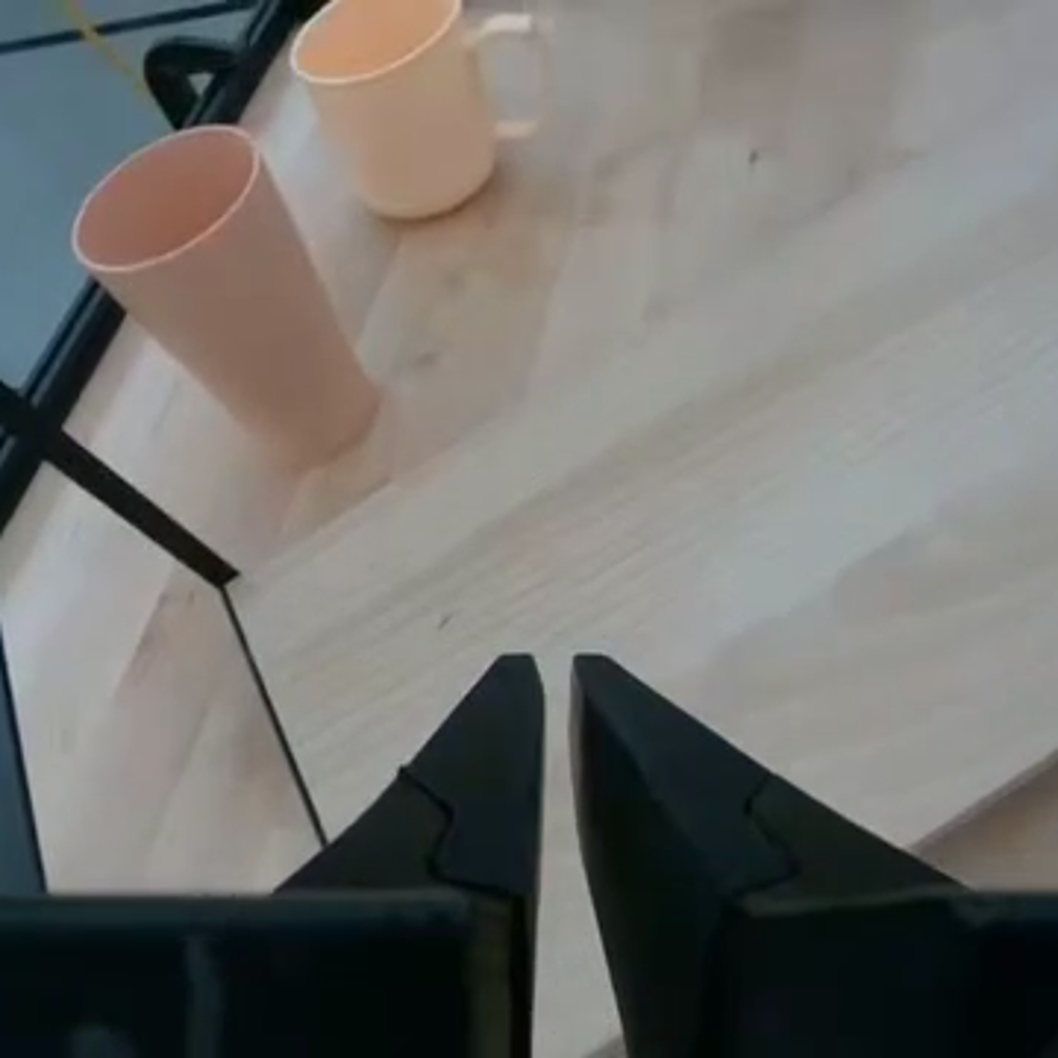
Would the gripper, opening to 0.05 m, be too small for the orange cup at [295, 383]?
yes
When the orange cup is moved to the tan mug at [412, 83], is the motion up or down in the image?
up
